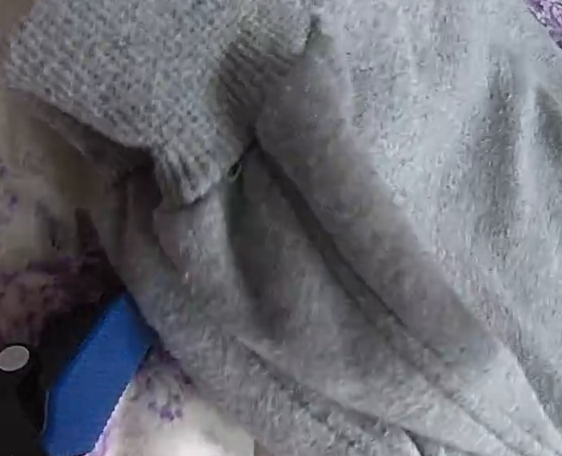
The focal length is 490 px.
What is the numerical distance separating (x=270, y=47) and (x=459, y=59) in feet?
0.298

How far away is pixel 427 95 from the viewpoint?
130 mm

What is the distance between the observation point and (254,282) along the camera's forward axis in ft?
0.266

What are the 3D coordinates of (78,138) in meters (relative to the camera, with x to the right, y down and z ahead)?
(-0.040, -0.015, 0.090)

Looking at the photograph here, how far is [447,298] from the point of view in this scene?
8.3 cm

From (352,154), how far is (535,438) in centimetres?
9.1

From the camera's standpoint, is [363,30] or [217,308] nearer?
[217,308]

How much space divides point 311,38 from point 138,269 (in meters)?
0.054

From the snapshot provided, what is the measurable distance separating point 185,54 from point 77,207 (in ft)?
0.166

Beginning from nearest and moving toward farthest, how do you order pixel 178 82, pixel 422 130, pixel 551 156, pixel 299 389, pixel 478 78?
pixel 178 82 → pixel 299 389 → pixel 422 130 → pixel 478 78 → pixel 551 156

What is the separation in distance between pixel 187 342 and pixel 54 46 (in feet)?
0.192

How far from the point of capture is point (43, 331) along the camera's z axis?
9.4 cm

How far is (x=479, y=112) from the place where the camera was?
0.525 ft

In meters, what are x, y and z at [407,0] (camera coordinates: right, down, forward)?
(0.033, -0.060, 0.118)

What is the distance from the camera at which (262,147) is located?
0.077m

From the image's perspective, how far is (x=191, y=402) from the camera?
4.20 inches

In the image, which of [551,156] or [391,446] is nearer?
[391,446]

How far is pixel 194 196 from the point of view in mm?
76

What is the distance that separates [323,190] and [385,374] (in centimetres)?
3.6

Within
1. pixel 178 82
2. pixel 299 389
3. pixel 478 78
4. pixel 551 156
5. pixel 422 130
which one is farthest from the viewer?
pixel 551 156

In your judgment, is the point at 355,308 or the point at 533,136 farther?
the point at 533,136

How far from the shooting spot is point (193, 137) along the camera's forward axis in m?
0.074

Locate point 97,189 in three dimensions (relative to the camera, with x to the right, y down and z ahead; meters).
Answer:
(-0.043, -0.007, 0.108)
